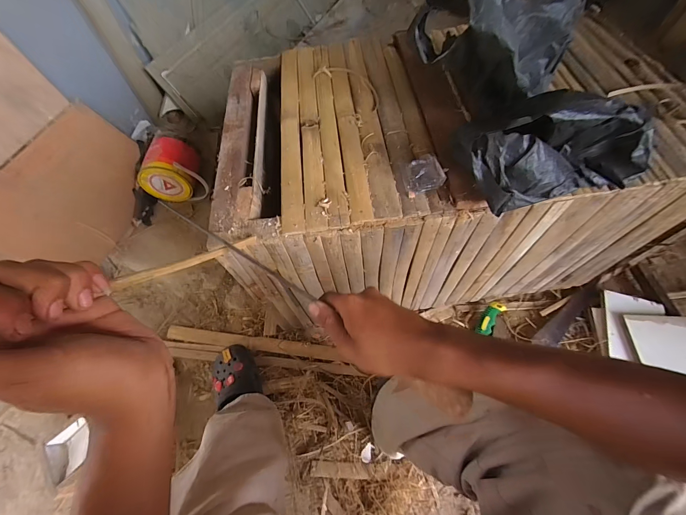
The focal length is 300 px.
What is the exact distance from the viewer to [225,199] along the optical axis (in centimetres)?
46.2

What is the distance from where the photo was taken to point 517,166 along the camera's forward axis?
1.169ft

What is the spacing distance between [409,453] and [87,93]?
136.8cm

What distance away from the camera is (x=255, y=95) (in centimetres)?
59.7

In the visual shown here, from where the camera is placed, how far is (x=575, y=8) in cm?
37.9

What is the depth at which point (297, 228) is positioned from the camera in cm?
42.2

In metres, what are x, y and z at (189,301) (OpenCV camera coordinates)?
(-0.443, 0.126, 0.863)

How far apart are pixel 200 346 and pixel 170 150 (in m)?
0.591

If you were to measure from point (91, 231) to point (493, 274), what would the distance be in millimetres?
1097

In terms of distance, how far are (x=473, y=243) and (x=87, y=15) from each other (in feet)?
4.156

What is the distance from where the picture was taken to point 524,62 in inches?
16.57

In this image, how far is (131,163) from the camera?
986 millimetres

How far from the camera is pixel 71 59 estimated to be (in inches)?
35.86

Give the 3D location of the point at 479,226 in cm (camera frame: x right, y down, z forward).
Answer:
(20.1, -4.6, 44.2)

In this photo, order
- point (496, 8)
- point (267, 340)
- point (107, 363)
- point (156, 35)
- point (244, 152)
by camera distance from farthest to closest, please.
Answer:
point (156, 35), point (267, 340), point (244, 152), point (496, 8), point (107, 363)

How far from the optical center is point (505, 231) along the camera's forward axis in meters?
0.463

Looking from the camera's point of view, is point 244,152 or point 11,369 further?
point 244,152

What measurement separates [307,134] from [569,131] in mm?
366

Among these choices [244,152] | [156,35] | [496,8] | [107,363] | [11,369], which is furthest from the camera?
[156,35]

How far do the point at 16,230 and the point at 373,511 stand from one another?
110.1cm

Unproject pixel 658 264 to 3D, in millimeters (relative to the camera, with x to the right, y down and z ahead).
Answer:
(843, 19, 801)

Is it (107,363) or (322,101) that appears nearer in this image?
(107,363)

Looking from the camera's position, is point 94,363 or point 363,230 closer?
point 94,363
